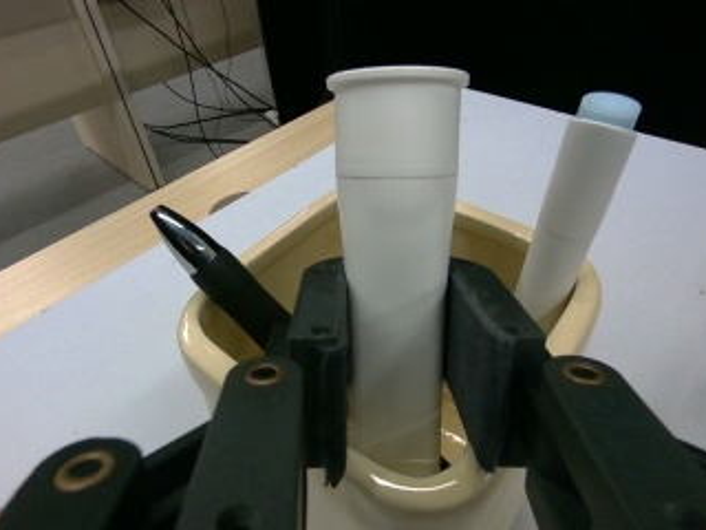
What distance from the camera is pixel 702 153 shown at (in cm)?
35.9

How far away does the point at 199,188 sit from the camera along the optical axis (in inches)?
16.31

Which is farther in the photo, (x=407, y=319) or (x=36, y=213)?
(x=36, y=213)

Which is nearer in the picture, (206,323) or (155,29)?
(206,323)

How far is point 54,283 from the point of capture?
0.33m

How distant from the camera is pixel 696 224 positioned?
0.30 metres

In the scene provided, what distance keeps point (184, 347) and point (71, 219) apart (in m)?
1.78

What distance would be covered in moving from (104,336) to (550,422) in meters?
0.26

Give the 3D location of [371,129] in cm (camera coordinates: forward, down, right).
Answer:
(8.5, -2.4, 0.3)

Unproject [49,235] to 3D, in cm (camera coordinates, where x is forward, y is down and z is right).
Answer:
(157.1, -9.8, -99.8)

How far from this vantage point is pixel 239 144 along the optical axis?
1.88 m

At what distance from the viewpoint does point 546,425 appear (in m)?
0.07

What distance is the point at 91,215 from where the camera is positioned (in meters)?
1.64

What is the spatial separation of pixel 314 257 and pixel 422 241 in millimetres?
64

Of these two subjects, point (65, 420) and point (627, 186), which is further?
point (627, 186)

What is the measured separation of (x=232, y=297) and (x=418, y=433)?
0.05 metres

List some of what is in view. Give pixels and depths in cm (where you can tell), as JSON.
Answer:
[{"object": "cream holder", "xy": [552, 321]}, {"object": "white tube", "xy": [396, 252], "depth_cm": 8.9}, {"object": "black pen", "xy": [221, 274], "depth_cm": 11.2}, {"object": "slimmer white stick", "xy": [576, 199], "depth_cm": 9.5}]

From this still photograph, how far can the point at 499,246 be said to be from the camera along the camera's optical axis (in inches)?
5.28
